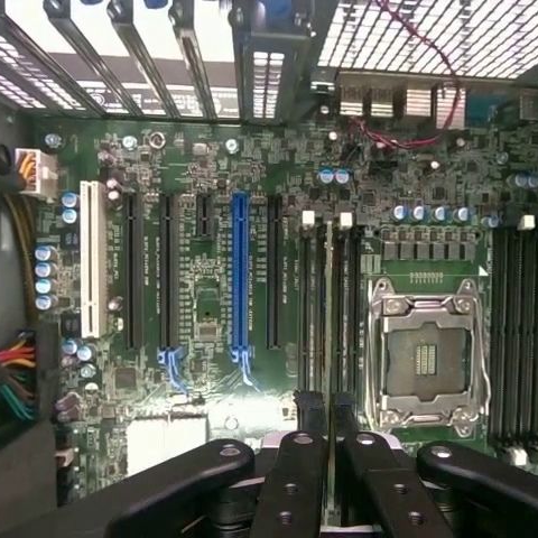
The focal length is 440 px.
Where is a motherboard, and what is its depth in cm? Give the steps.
Location: (228, 269)
Edge pixels: (41, 310), (494, 302)
Size in the image = √((494 - 41)² + (310 - 302)²) = 453 px
Real size ≈ 27.5 cm
Depth = focal length · real size / size in the image = 440 · 27.5 / 453 = 26.7 cm
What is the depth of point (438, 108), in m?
0.245
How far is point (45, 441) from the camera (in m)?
0.223
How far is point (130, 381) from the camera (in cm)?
25.8
